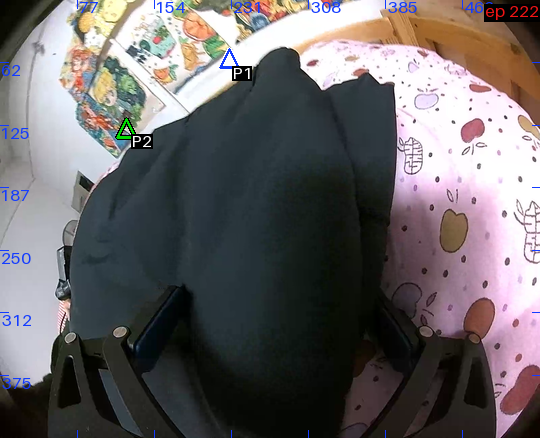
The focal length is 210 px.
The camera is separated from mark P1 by 17.1 inches.
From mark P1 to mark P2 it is 21.7 inches.
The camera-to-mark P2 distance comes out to 25.7 inches.
